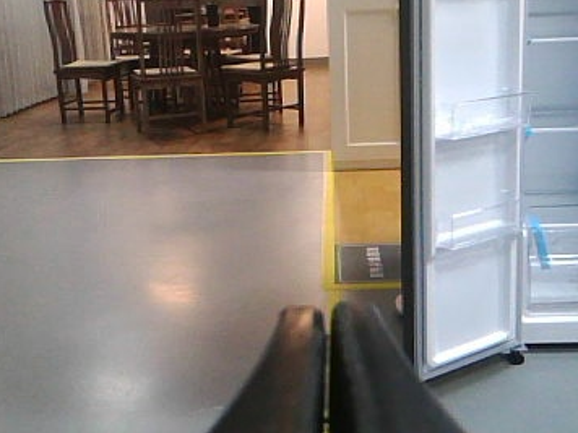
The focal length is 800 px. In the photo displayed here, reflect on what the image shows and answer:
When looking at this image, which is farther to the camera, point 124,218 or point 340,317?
point 124,218

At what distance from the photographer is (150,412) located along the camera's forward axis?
6.749 feet

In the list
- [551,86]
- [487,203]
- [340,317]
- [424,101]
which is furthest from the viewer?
[551,86]

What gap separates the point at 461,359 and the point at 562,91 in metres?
0.980

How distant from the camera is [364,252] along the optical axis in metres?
3.157

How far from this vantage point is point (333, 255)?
3135mm

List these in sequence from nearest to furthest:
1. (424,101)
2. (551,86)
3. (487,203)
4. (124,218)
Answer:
(424,101), (487,203), (551,86), (124,218)

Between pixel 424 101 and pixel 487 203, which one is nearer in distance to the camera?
pixel 424 101

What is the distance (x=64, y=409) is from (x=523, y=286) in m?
1.225

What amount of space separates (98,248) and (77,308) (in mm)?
678

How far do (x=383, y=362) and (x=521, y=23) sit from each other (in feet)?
6.360

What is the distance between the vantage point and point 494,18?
1.881m

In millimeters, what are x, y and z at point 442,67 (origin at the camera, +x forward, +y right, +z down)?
(1821, 353, -344)

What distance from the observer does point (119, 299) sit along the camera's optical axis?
9.255 ft

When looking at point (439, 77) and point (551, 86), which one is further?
point (551, 86)

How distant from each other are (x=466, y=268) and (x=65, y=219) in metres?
2.399

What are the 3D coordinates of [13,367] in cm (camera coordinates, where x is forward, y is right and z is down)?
(236.2, -77.7, 42.4)

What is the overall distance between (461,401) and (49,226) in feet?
7.831

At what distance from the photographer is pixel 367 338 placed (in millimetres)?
106

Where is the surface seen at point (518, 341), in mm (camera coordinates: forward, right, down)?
(2173, 619, 336)

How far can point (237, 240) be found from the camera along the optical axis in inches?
133.83

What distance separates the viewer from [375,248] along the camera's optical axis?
10.408 ft

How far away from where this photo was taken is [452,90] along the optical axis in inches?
72.96
